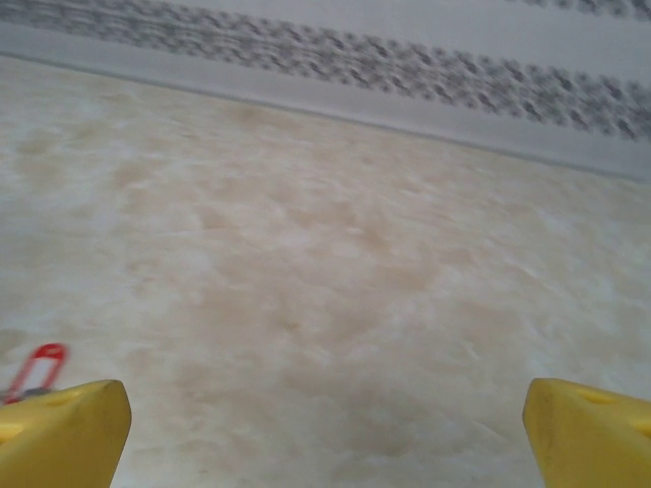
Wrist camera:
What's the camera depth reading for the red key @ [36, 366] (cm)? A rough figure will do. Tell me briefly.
Roughly 28 centimetres from the viewpoint.
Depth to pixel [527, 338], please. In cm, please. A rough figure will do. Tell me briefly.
Roughly 33 centimetres.
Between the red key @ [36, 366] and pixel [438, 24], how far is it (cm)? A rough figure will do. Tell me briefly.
Looks like 55 centimetres.
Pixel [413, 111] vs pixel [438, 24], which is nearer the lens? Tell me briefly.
Pixel [438, 24], by the look of it.
